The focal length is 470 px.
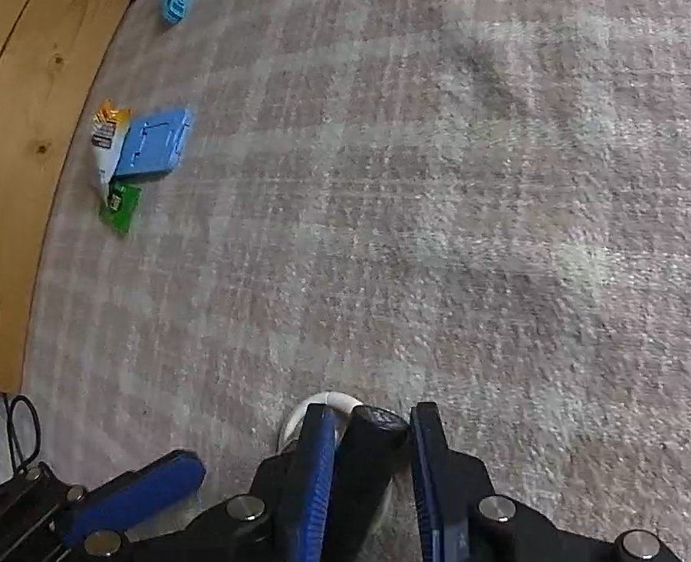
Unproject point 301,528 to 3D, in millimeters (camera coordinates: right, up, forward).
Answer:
(-8, -42, 73)

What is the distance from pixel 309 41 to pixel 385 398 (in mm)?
154

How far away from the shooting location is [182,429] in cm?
18.4

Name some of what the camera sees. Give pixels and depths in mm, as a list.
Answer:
- black cylinder [363,484]: 115 mm

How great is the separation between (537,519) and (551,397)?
46 mm

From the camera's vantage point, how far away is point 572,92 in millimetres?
123

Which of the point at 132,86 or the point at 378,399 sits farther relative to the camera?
the point at 132,86

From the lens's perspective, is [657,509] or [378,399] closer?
[657,509]

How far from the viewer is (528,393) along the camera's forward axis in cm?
11.5

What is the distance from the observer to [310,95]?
0.18m

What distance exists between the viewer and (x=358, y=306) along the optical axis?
0.15 metres

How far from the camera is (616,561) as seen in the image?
0.06m

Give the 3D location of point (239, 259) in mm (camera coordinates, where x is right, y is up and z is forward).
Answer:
(-42, 8, 183)

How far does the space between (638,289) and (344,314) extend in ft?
0.29

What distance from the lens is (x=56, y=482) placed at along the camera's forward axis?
0.14m

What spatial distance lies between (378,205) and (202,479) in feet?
0.38

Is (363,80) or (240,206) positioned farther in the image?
(240,206)

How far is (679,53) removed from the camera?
0.342ft
